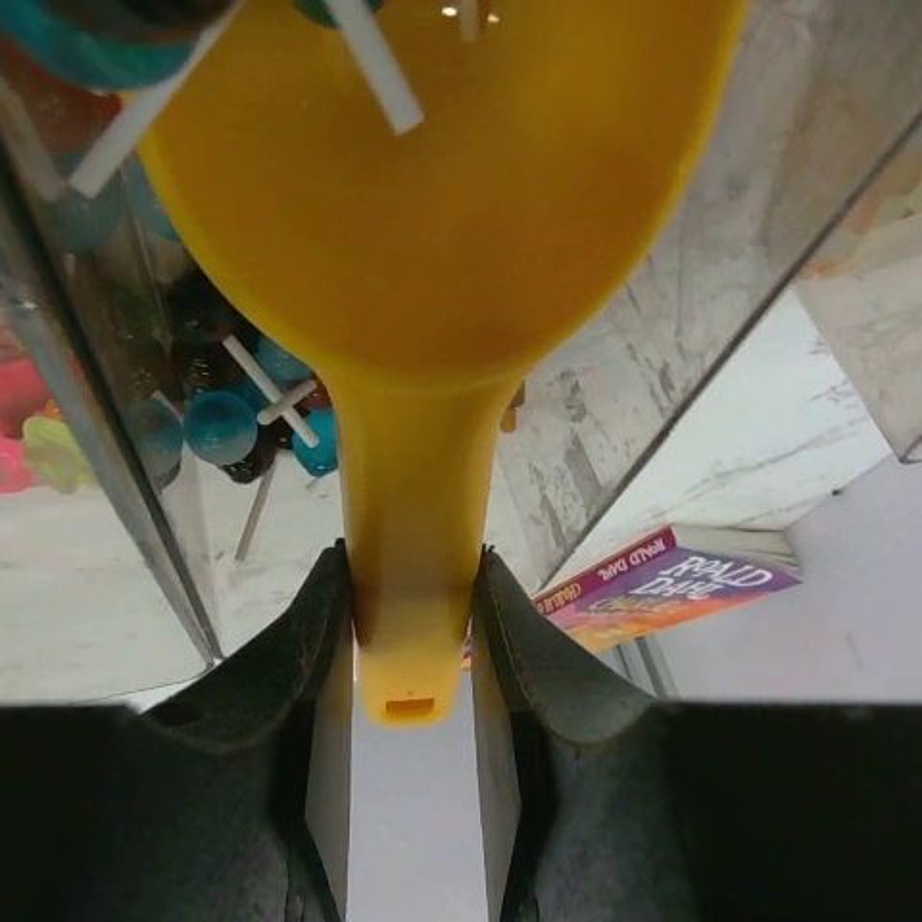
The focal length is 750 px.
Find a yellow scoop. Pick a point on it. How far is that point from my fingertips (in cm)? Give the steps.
Where the fingertips would meet: at (417, 568), depth ≈ 14.9 cm
Yellow scoop: at (423, 260), depth ≈ 8.0 cm
Forward = object depth - fingertip depth = 8.0 - 14.9 = -6.9 cm
Right of the fingertips ≈ 0.2 cm
Down from the fingertips ≈ -4.2 cm
Total distance = √(forward² + right² + down²) = √((-6.9)² + 0.2² + (-4.2)²) = 8.1 cm
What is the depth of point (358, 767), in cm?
56.0
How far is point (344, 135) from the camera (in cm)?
7.4
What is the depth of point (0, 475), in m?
0.155
